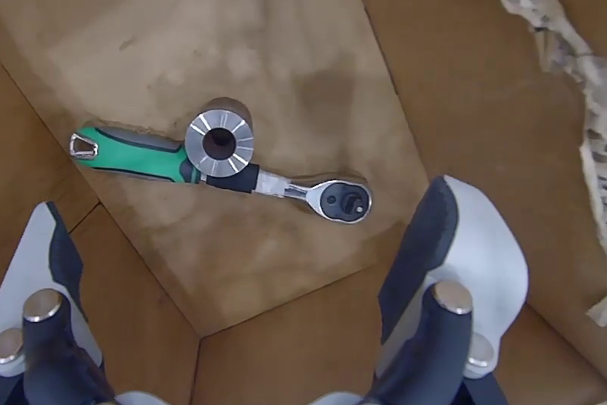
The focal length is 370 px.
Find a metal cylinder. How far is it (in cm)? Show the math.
Location: (221, 133)
Opposite edges: (185, 137), (253, 137)
Size in the image = 253 - 185 = 68 px
Physical size ≈ 3.9 cm
Distance from the camera = focal length * physical size / size in the image = 370 * 3.9 / 68 = 21.2 cm
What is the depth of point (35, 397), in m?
0.065
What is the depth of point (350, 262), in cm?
28.4
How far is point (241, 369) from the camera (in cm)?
26.5
